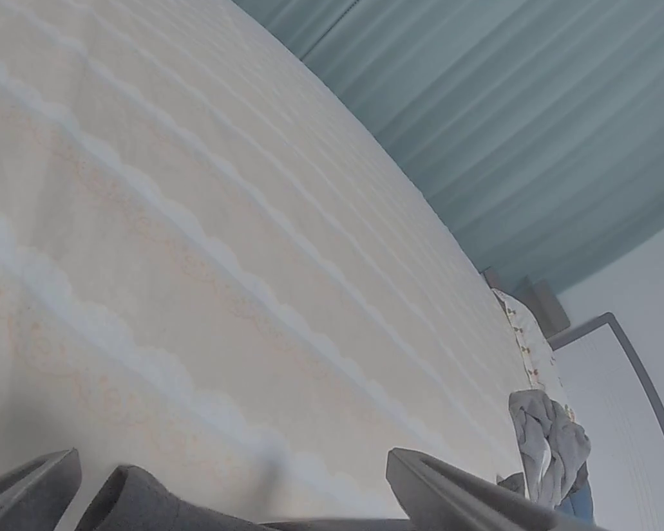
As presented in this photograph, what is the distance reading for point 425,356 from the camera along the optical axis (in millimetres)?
341

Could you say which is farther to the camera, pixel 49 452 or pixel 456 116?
pixel 456 116

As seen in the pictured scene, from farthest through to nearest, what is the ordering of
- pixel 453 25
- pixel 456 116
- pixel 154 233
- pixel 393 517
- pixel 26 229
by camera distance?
pixel 456 116 → pixel 453 25 → pixel 393 517 → pixel 154 233 → pixel 26 229

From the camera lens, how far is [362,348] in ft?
0.79

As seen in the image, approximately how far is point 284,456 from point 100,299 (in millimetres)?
104

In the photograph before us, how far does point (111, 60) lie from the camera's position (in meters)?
0.19

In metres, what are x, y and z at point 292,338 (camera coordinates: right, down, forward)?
(-0.021, 0.040, 0.183)

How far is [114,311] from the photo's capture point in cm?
10.4

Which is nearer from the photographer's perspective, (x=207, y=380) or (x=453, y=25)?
(x=207, y=380)

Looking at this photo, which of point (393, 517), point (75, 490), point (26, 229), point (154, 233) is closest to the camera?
point (75, 490)

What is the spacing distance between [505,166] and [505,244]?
1.285 feet

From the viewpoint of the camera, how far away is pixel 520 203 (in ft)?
4.92

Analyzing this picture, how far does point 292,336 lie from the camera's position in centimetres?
18.4

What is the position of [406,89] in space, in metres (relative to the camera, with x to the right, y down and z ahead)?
(0.318, -0.685, 1.281)

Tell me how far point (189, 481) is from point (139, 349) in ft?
0.17

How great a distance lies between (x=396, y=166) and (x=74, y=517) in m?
1.09

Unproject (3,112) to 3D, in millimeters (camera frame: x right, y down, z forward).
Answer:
(-145, -79, 99)

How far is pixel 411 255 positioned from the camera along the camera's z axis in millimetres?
518

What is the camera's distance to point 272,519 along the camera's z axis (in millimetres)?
112

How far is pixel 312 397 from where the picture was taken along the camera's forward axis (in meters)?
0.17

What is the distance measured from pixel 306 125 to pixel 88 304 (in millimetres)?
439

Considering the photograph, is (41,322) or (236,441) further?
(236,441)

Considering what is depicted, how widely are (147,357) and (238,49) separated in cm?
55.7
